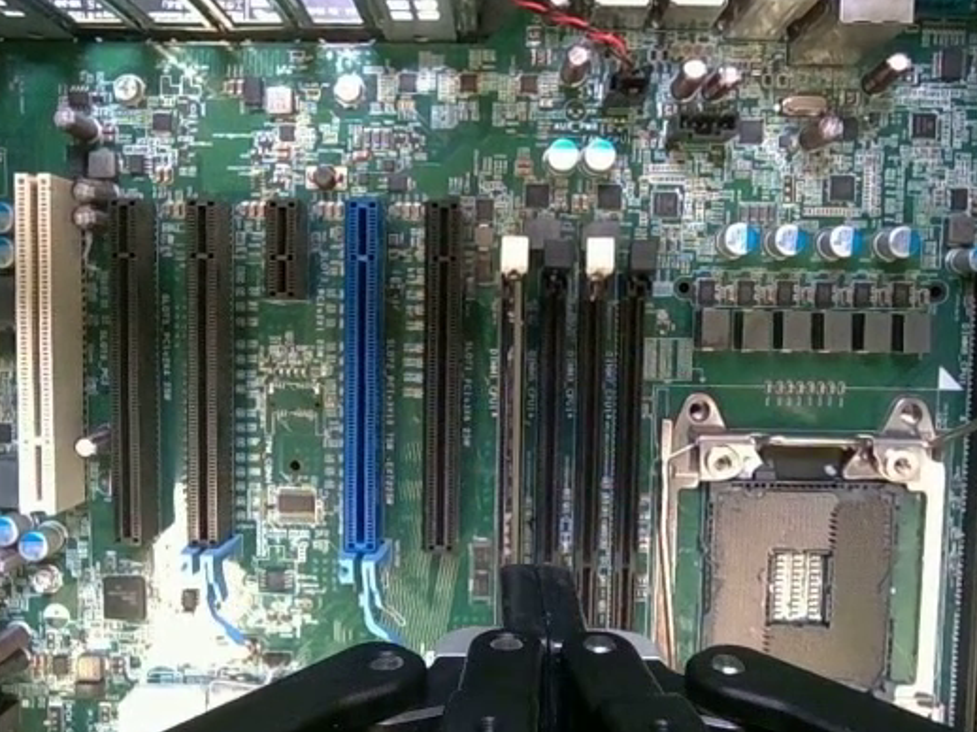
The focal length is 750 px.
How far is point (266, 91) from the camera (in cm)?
19.4
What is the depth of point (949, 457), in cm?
19.5
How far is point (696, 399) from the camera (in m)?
0.195
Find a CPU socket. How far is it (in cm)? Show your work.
Pixel: (802, 563)
Endpoints: (701, 552), (944, 556)
Size in pixels = sqrt((944 - 701)**2 + (556 - 552)**2) = 243 px
Actual size ~ 6.5 cm
Depth = focal length * actual size / size in pixels = 750 * 6.5 / 243 = 20.1 cm
